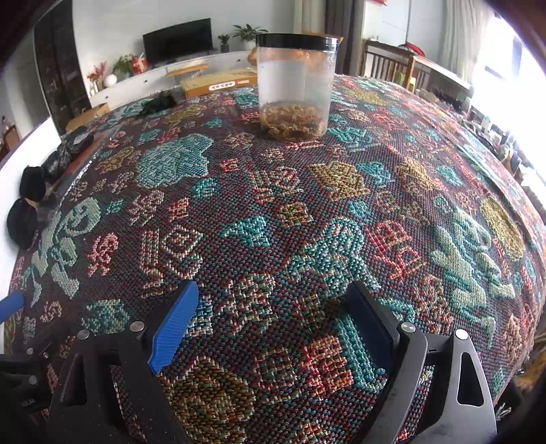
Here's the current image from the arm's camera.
If I'm looking through this camera, how far away is the cloth at column 273, row 205?
15.9 cm
How far is the point at column 175, row 166 from me, looking through this camera?
19.5 cm
How much larger is the depth of the point at column 423, row 78 than that of the point at column 258, row 125?
147.3 cm
Give me the difference in range between the point at column 164, row 118 and the point at column 411, row 199, the first being farther.
12.1 cm
From the camera, how far is the point at column 265, row 155?
20.1 cm
